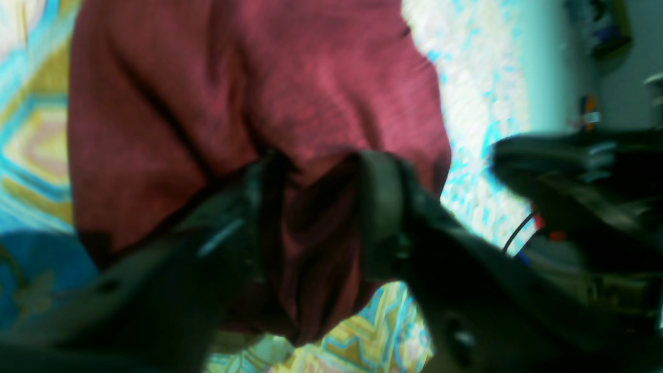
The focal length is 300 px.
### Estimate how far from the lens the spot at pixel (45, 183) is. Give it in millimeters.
The camera is 107 mm from the spot at pixel (45, 183).

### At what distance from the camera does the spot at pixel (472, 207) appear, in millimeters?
Around 359 mm.

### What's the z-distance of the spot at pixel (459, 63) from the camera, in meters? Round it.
Approximately 0.36 m.

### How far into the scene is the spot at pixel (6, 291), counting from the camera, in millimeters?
99 mm from the camera.

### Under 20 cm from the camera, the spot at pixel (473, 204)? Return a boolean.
false

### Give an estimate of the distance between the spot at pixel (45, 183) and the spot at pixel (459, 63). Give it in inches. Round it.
I get 15 in.

